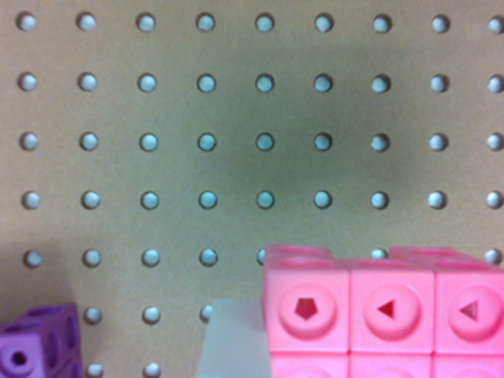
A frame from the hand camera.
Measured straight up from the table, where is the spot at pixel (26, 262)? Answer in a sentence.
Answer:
It's 0.0 inches up.
